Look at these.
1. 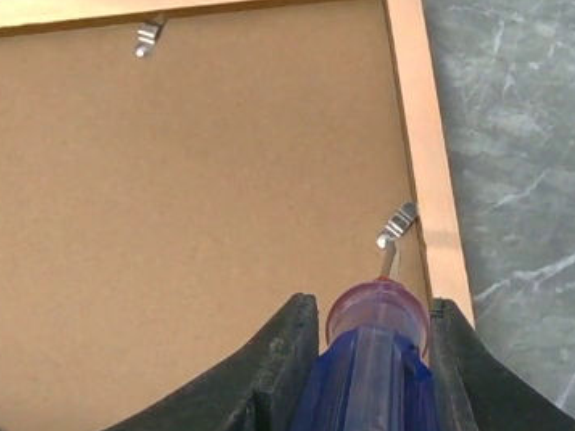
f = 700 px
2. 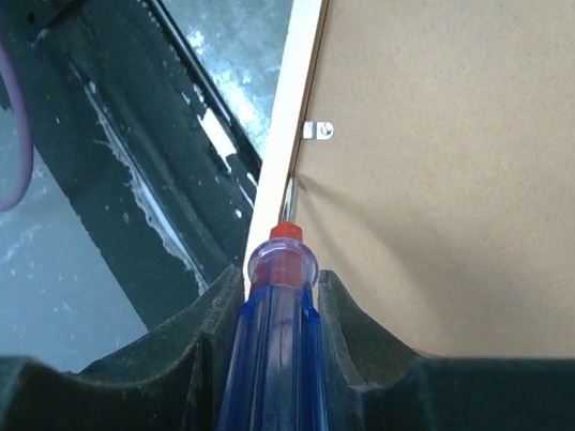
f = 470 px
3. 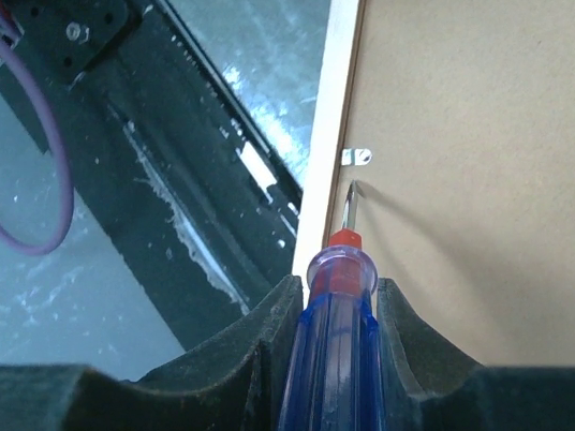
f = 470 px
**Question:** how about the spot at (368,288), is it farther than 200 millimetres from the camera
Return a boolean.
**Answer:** False

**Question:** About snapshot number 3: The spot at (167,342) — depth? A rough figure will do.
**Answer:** About 314 millimetres.

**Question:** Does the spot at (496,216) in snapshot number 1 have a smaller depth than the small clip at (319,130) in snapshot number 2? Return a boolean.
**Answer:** False

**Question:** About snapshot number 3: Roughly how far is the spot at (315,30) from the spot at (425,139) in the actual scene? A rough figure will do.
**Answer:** About 90 millimetres.

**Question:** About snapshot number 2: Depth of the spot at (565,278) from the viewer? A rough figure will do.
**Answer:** About 216 millimetres.

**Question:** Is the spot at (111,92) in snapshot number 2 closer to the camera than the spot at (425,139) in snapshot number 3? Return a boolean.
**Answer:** False

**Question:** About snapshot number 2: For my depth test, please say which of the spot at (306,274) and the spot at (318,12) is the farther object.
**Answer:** The spot at (318,12).

